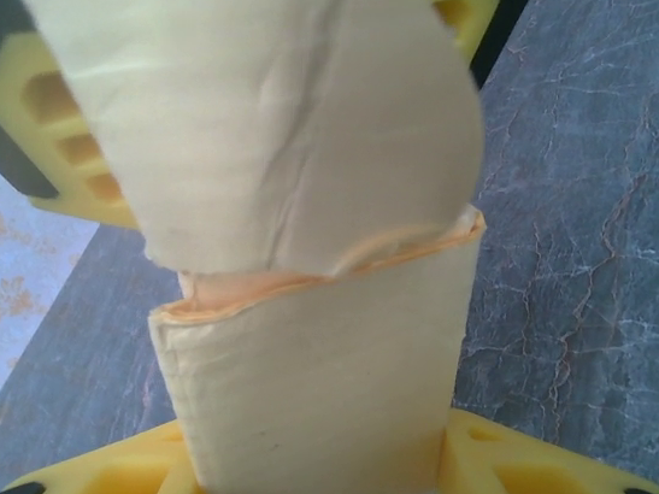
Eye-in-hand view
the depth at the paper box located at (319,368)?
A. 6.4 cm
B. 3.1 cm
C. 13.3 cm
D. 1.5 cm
A
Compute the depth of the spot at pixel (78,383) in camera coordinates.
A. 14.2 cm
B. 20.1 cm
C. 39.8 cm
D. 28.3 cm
C
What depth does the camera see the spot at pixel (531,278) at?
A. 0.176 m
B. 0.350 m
A
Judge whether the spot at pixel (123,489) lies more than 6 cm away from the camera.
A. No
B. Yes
B
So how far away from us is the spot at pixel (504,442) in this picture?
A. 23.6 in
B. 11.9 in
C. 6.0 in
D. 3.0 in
D
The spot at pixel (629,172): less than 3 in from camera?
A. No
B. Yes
A
